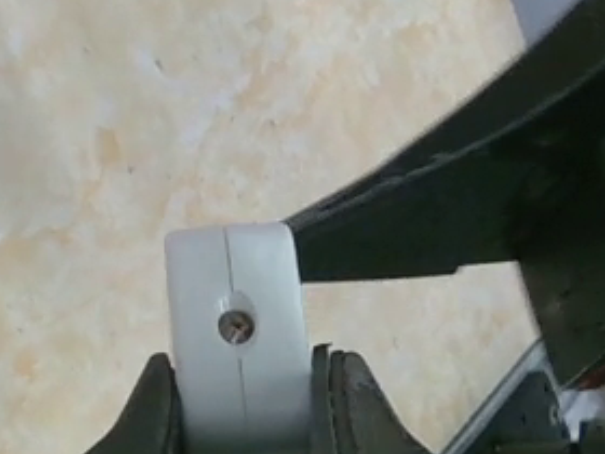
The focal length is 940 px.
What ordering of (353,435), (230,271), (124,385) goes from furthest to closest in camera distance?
(124,385) > (230,271) > (353,435)

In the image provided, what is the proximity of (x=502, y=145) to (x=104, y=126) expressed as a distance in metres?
0.28

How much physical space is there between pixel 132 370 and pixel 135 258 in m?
0.06

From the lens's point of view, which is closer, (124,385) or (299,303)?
(299,303)

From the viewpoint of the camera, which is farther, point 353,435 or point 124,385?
point 124,385

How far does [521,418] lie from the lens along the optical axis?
0.68 meters

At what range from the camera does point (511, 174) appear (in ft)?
0.71

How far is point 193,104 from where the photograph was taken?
0.50 meters

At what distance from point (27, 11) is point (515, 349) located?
0.44 metres

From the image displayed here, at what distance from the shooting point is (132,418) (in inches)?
4.55

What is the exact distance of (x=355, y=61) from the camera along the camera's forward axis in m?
0.60

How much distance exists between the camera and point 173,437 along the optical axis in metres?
0.11

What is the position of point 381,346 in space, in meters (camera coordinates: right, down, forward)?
(0.049, 0.076, 0.588)

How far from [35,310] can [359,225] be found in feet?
0.77

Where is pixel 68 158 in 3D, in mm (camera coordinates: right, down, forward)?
(-110, -32, 435)

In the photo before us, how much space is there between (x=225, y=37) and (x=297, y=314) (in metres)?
0.41

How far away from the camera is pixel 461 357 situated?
652 mm

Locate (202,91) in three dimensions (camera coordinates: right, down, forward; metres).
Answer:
(-0.054, -0.072, 0.503)

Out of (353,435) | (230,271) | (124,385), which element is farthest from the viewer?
(124,385)

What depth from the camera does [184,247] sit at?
13.6 cm

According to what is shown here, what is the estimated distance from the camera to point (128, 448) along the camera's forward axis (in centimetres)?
10.4
